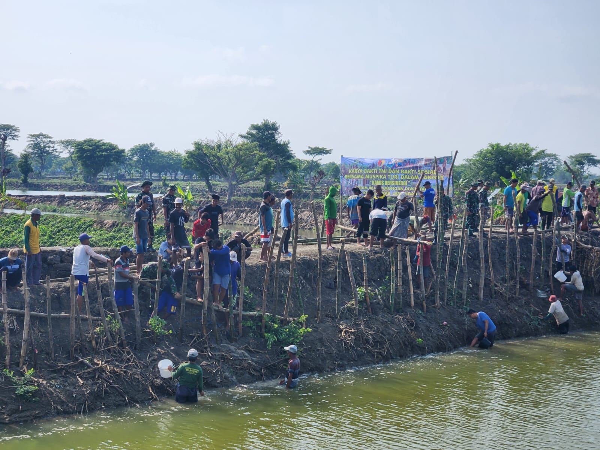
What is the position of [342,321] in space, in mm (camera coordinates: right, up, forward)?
(917, -2055, 12305)

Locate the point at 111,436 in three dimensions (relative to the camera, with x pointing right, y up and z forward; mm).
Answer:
(-2654, -2975, 8094)

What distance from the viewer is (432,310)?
1356 cm

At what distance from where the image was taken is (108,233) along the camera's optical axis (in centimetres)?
2516

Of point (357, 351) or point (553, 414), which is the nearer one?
point (553, 414)

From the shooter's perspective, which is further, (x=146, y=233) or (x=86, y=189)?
(x=86, y=189)

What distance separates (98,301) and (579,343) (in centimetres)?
1108

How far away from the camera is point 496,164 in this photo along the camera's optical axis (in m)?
38.1

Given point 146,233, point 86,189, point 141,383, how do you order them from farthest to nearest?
point 86,189
point 146,233
point 141,383

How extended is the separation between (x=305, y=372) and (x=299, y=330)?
31.5 inches

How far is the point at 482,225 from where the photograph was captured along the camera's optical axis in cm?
1426

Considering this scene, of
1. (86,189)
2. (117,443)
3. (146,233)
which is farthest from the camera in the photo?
(86,189)

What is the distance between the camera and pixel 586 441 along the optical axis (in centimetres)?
855

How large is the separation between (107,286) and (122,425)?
3.18 m

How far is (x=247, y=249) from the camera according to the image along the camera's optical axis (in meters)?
11.7

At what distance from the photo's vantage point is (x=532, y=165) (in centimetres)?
3941

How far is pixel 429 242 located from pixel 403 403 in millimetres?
4722

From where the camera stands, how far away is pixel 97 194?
5009cm

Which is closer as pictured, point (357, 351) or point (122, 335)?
point (122, 335)

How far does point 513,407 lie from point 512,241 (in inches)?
307

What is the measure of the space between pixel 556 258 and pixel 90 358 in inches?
496

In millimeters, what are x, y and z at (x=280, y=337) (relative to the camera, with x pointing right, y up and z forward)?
(-378, -2166, 11070)

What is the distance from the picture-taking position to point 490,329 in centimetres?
1312
